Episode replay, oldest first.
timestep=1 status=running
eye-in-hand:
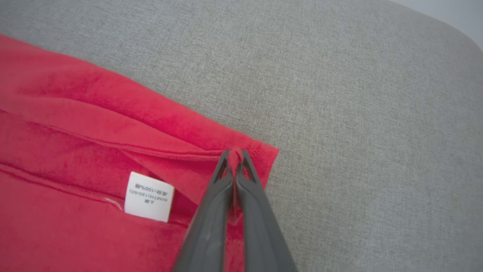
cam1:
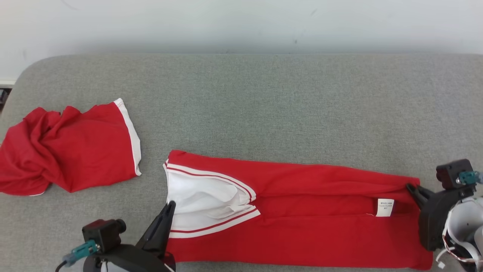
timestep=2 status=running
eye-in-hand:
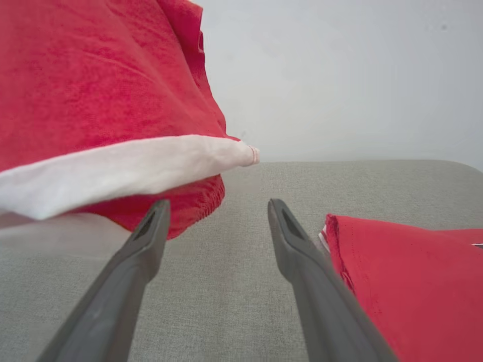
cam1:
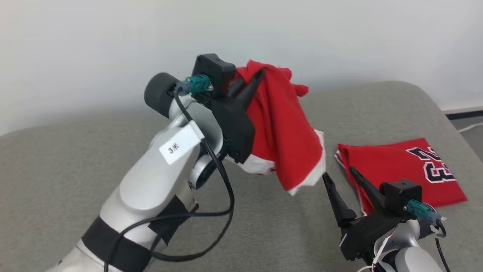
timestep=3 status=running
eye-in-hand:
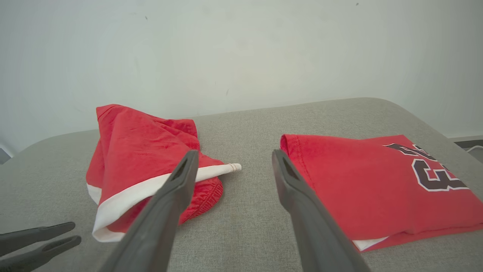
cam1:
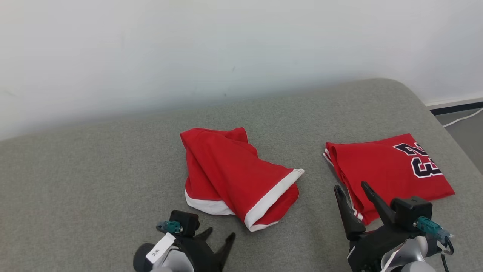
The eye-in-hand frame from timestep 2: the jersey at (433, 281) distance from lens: 0.211 metres.
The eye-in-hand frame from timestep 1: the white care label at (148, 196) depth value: 0.100 metres.
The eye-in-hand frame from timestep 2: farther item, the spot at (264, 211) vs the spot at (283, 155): The spot at (283, 155).
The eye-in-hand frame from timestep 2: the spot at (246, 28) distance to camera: 0.474 metres.
